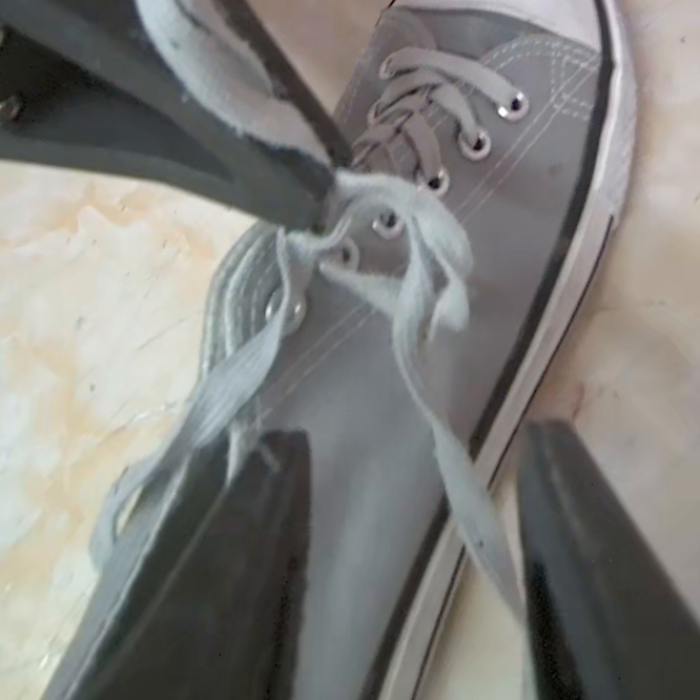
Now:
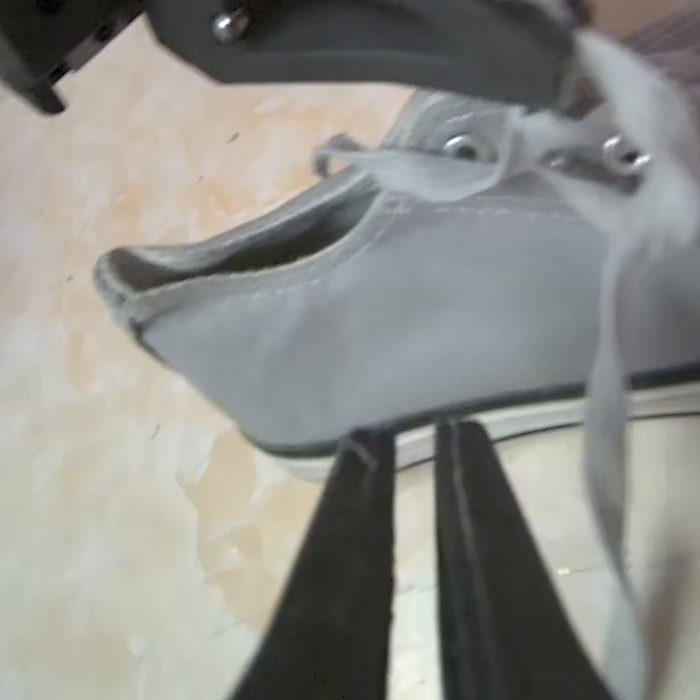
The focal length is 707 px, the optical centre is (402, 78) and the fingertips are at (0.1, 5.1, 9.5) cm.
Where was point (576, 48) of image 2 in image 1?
[336, 184]
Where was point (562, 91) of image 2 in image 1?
[322, 219]
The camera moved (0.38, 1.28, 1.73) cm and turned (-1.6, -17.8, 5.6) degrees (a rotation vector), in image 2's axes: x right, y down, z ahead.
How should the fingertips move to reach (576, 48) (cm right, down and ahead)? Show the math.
Match in image 1: (336, 184)
Lens distortion: small, but non-square pixels can throw off triangulation
Depth by eye ≈ 11.2 cm
Right of the camera = (x − centre x) × depth / focal length = (576 − 402) × 11.2 / 707 = 2.8 cm
Down from the camera = (y − centre y) × depth / focal length = (48 − 78) × 11.2 / 707 = -0.5 cm
Offset = (right, down, depth) − fingertips = (2.8, -0.5, 11.2) − (0.1, 5.1, 9.5) = (2.7, -5.6, 1.7) cm
Between the fingers? no
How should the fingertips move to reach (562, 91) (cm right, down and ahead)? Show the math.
Match in image 1: (322, 219)
Lens distortion: small, but non-square pixels can throw off triangulation
Depth by eye ≈ 11.7 cm
Right of the camera = (x − centre x) × depth / focal length = (562 − 402) × 11.7 / 707 = 2.6 cm
Down from the camera = (y − centre y) × depth / focal length = (91 − 78) × 11.7 / 707 = 0.2 cm
Offset = (right, down, depth) − fingertips = (2.6, 0.2, 11.7) − (0.1, 5.1, 9.5) = (2.5, -4.9, 2.2) cm
Between the fingers? no
